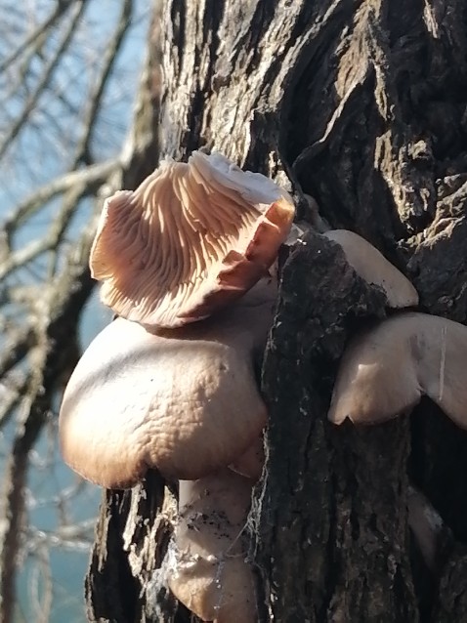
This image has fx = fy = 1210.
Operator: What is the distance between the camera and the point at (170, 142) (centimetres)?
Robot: Roughly 52.2 cm.
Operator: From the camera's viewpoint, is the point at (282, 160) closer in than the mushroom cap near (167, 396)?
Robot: No
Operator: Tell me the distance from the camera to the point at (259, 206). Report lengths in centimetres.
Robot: Looks like 40.8 cm.
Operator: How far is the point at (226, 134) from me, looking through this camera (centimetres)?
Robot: The camera is 48.9 cm from the point at (226, 134).
